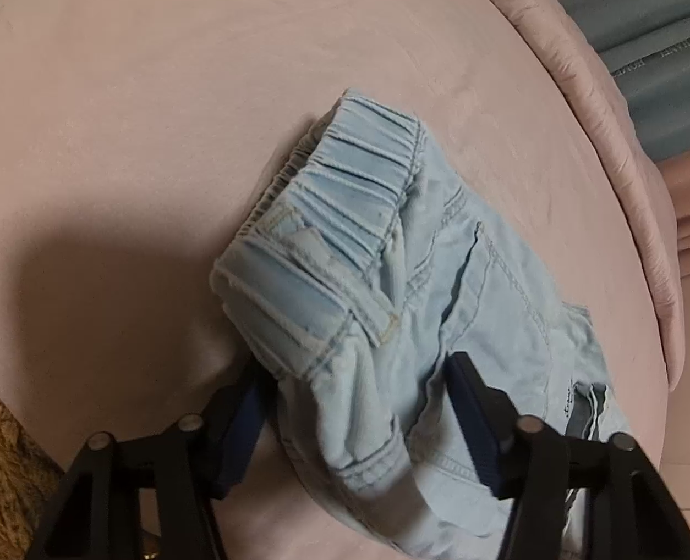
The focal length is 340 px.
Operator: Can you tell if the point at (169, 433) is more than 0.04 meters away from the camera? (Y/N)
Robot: Y
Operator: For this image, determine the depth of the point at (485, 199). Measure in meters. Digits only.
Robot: 0.207
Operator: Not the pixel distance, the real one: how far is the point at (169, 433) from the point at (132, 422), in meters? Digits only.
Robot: 0.019
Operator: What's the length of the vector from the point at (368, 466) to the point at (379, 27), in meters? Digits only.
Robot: 0.263
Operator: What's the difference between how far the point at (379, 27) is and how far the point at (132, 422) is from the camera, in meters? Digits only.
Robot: 0.114
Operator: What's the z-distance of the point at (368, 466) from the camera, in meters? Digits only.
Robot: 0.094
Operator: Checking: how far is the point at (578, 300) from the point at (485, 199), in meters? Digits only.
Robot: 0.162
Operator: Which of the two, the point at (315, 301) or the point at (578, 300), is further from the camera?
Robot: point at (578, 300)
